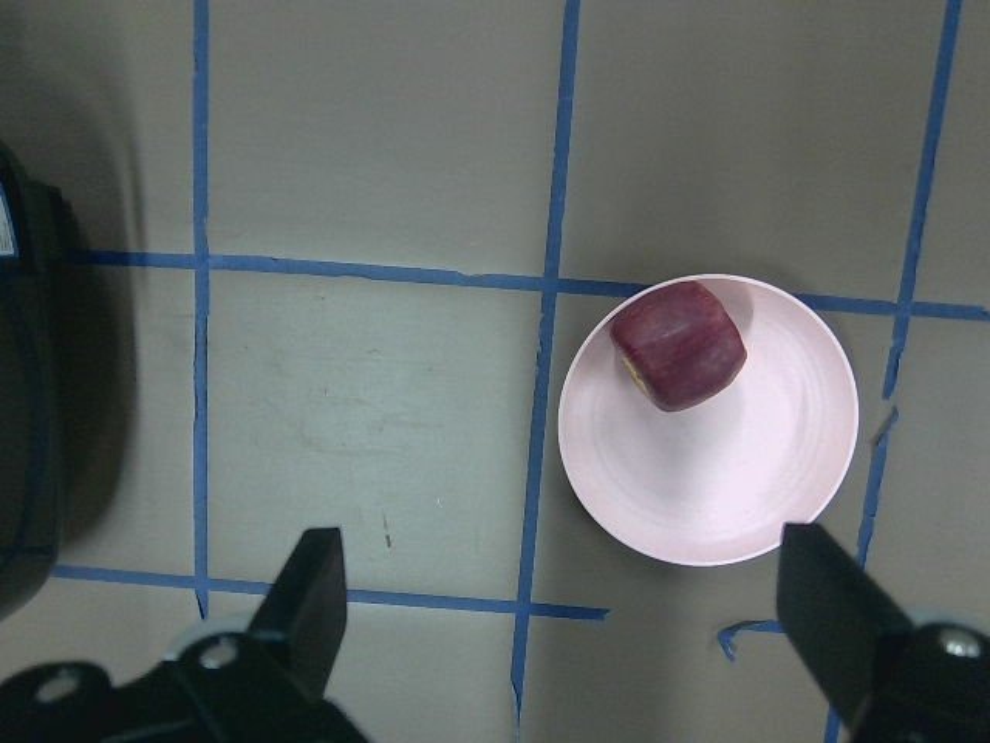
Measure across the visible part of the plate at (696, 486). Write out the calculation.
Actual size ≈ 19.4 cm
Edges: (587, 507), (829, 330)
Size in pixels = √((829 − 587)² + (507 − 330)²) = 300 px
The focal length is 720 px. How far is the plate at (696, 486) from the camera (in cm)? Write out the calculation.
Distance from the camera = focal length × actual size ÷ size in pixels = 720 × 19.4 ÷ 300 = 46.6 cm
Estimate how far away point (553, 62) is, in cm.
46.4
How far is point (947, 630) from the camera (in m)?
0.10
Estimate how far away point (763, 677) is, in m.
0.53
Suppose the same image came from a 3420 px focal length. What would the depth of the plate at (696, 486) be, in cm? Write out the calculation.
Distance from the camera = focal length × actual size ÷ size in pixels = 3420 × 19.4 ÷ 300 = 221.2 cm
